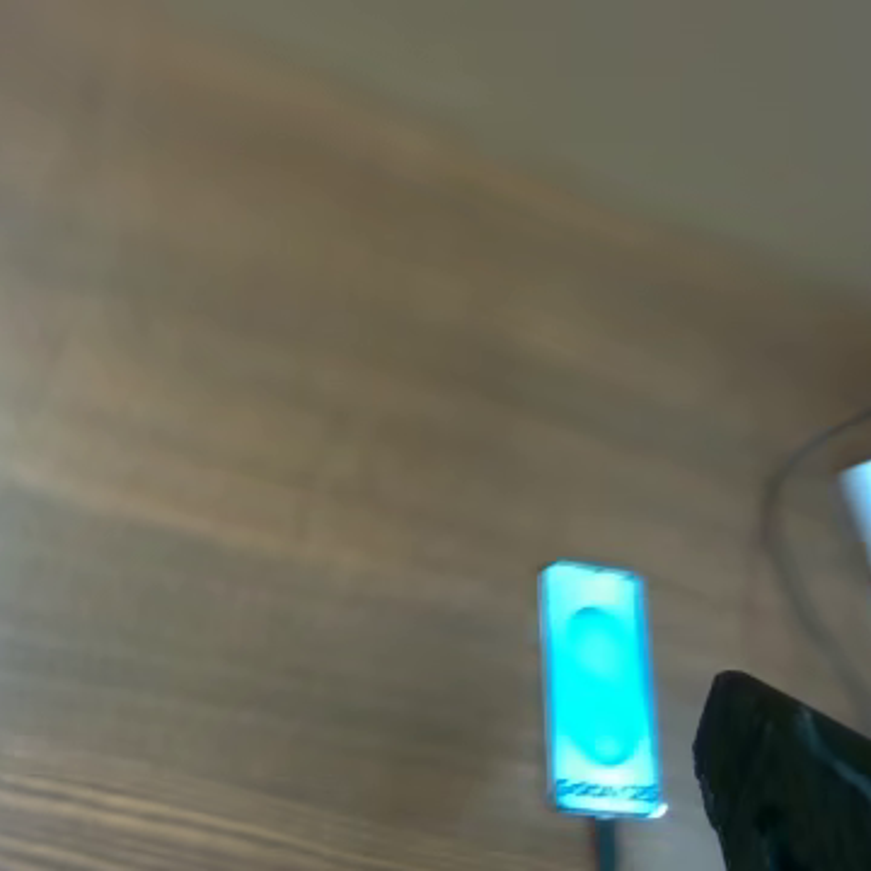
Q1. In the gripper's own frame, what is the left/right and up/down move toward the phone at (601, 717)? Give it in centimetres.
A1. right by 16.4 centimetres / down by 28.4 centimetres

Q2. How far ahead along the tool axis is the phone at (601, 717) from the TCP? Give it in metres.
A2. about 0.276 metres

